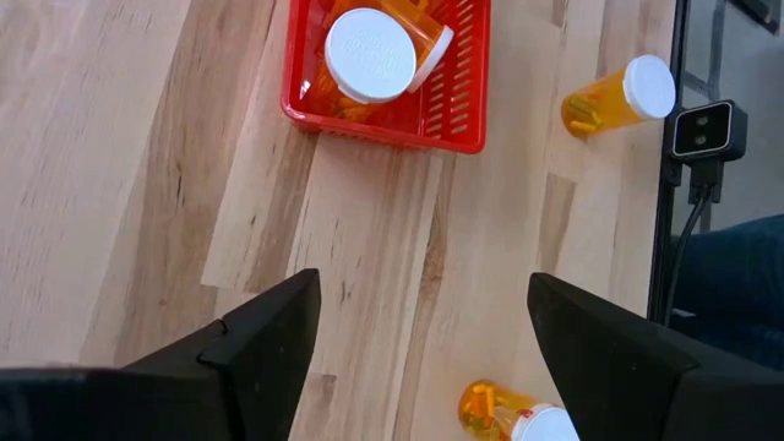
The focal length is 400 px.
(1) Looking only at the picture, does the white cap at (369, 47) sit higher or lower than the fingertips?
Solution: Higher.
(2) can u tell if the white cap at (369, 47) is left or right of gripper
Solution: Left.
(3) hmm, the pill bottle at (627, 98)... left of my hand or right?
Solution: Right.
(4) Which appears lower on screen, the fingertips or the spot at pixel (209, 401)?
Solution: The spot at pixel (209, 401).
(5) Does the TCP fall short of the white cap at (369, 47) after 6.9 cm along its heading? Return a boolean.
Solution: True
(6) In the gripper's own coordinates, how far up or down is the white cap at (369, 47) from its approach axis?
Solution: 7.0 cm up.
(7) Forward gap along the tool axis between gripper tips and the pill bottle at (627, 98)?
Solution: 19.0 cm.
